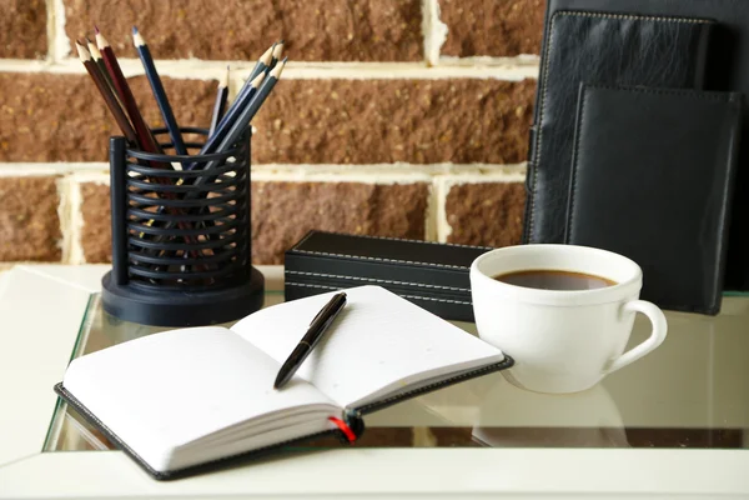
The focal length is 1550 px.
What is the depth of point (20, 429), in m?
0.79
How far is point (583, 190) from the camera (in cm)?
94.5
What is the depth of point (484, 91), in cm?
105.3
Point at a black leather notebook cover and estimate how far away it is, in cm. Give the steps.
Location: (286, 445)
Opposite edges: (121, 449), (511, 366)
Apparent span = √((511 − 121)² + (449 − 366)²) = 399 px
True span ≈ 19.9 cm
Depth = focal length × true span / apparent span = 1550 × 19.9 / 399 = 77.3 cm
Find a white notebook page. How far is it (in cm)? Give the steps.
Location: (181, 388)
Opposite edges: (69, 390), (323, 395)
Apparent span = √((323 − 69)² + (395 − 390)²) = 254 px
True span ≈ 12.9 cm
Depth = focal length × true span / apparent span = 1550 × 12.9 / 254 = 78.7 cm
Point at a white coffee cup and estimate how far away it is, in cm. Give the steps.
Location: (561, 315)
Opposite edges: (473, 298), (663, 338)
Apparent span = √((663 − 473)² + (338 − 298)²) = 194 px
True span ≈ 10.3 cm
Depth = focal length × true span / apparent span = 1550 × 10.3 / 194 = 82.3 cm
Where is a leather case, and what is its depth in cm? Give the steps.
Location: (599, 66)
Opposite edges: (524, 239), (654, 16)
Apparent span = √((654 − 524)² + (239 − 16)²) = 258 px
True span ≈ 15.8 cm
Depth = focal length × true span / apparent span = 1550 × 15.8 / 258 = 94.9 cm
